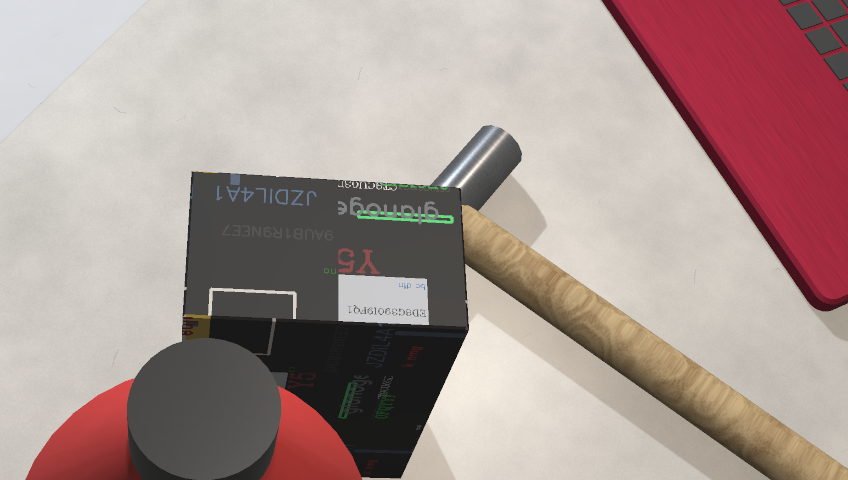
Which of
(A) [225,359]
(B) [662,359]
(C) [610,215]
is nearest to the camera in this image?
(A) [225,359]

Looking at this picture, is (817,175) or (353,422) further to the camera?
(817,175)

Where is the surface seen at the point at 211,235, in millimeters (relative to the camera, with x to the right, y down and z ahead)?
(-74, -2, 454)

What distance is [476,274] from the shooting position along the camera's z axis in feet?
2.113

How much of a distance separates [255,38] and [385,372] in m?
0.273

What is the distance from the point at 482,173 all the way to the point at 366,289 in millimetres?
203

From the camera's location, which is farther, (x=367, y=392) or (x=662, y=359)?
(x=662, y=359)

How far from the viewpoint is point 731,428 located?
0.601 m

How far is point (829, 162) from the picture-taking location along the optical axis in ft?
2.306

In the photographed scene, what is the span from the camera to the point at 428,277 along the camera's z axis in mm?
460

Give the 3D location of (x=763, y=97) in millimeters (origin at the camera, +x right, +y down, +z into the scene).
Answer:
(187, -79, 718)

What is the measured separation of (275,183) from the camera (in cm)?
46.9

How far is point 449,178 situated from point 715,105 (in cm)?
16.8

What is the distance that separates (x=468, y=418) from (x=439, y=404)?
1.5 centimetres

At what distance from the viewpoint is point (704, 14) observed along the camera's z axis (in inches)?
29.19

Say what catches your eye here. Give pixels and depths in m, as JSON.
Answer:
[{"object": "hammer", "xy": [617, 327], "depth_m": 0.613}]

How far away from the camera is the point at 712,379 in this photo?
2.000 feet

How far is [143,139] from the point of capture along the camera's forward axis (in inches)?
25.59
